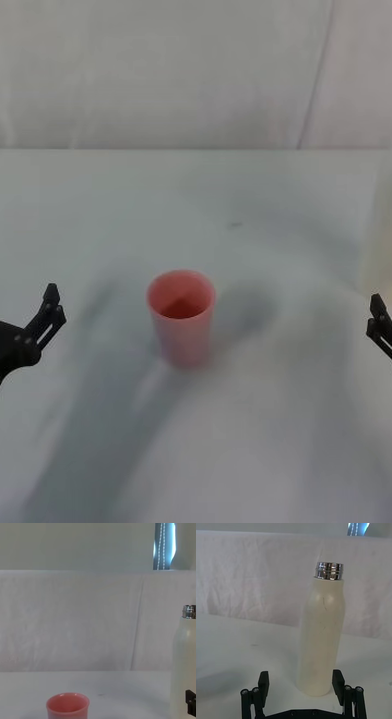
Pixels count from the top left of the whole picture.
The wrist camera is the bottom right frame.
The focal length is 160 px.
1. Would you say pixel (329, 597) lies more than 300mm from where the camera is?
No.
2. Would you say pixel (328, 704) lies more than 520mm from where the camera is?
No.
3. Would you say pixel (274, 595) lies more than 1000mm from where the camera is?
No.
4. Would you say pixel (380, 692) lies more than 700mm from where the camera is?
No.
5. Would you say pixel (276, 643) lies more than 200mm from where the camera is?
Yes.
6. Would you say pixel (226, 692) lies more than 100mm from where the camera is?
Yes.
